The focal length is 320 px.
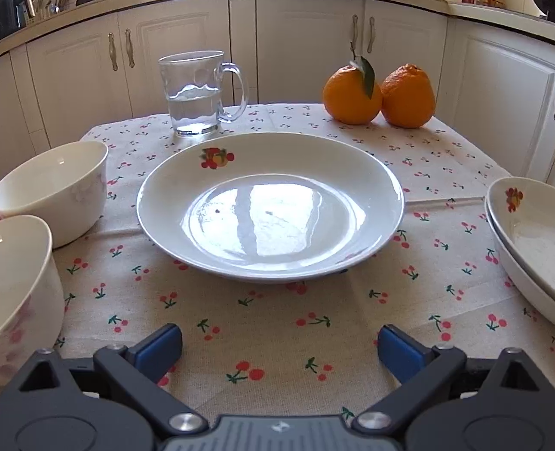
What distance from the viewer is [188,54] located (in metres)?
0.354

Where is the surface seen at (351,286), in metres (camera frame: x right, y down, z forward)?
(0.043, 0.035, 0.181)

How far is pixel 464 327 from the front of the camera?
0.154 meters

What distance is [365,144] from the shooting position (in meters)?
0.353

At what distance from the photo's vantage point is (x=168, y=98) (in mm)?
338

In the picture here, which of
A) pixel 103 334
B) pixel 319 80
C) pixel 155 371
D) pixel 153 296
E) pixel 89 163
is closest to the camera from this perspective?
pixel 155 371

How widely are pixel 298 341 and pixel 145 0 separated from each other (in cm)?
106.7

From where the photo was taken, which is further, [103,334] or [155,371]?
[103,334]

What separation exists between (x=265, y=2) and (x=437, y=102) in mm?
799

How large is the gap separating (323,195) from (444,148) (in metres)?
0.220

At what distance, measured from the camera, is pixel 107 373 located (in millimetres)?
76

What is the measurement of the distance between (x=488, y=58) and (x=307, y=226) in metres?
1.086

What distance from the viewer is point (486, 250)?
208 mm

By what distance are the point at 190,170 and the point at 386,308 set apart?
0.596ft

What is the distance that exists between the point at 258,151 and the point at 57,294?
20.0 cm

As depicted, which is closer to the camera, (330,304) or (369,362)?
(369,362)

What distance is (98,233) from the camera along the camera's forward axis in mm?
219

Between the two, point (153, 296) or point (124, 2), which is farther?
point (124, 2)

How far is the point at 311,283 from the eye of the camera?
184 mm

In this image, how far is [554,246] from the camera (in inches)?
8.01

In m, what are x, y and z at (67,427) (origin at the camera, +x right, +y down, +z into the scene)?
(-0.045, 0.041, 0.047)

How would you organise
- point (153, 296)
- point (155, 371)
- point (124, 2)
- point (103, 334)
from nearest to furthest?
point (155, 371), point (103, 334), point (153, 296), point (124, 2)

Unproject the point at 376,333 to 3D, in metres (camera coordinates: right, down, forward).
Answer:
(0.052, 0.055, 0.154)
